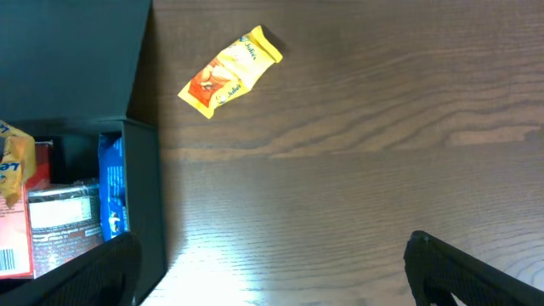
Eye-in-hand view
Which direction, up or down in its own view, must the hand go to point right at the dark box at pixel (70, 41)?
Up.

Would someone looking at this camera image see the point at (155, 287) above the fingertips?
No.

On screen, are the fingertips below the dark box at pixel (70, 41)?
Yes.

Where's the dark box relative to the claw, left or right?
Left.

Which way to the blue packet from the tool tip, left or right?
Left.

